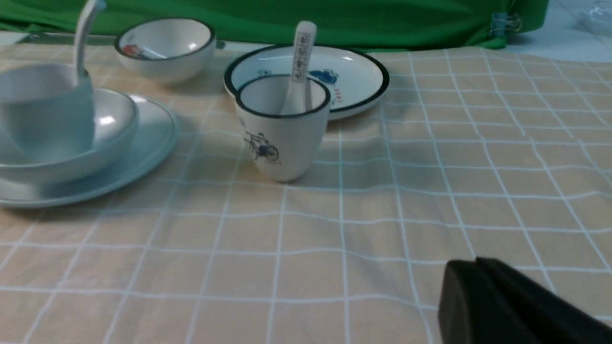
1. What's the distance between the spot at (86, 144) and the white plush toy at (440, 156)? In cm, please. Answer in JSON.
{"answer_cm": null}
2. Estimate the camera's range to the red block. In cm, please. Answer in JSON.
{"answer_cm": null}
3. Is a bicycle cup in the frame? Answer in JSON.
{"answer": true}
